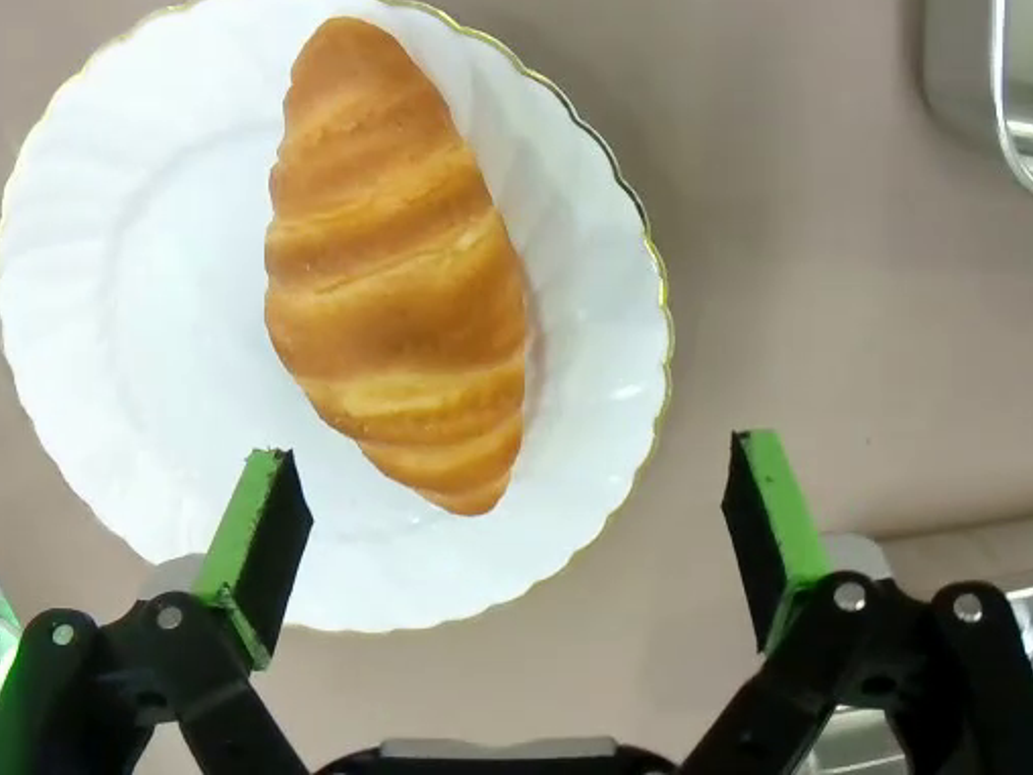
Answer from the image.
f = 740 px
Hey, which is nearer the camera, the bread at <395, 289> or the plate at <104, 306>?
the bread
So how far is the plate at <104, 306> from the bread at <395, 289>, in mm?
120 mm
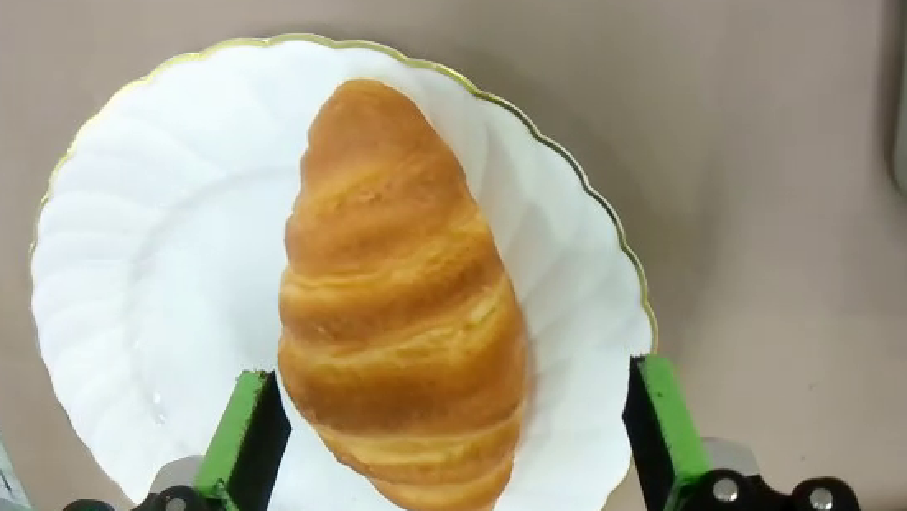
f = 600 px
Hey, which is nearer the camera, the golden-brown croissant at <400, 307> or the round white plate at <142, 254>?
the golden-brown croissant
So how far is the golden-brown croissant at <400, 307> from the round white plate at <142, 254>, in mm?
103 mm
